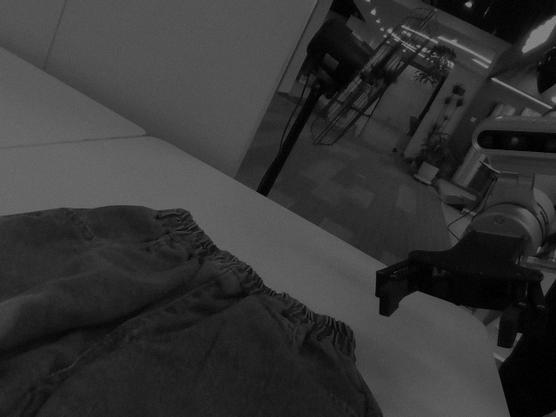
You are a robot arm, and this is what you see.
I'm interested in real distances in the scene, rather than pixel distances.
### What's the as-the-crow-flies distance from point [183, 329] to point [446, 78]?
5066 mm

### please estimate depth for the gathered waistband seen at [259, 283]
492 mm

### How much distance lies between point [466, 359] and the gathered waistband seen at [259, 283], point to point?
268 mm

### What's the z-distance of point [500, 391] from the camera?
557 mm

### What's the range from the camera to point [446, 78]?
4981 mm

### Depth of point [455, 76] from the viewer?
4947 mm

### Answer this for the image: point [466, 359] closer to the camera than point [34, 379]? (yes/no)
no

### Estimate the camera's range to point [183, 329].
391 mm

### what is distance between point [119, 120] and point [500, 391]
646 mm

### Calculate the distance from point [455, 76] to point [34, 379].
5187 mm

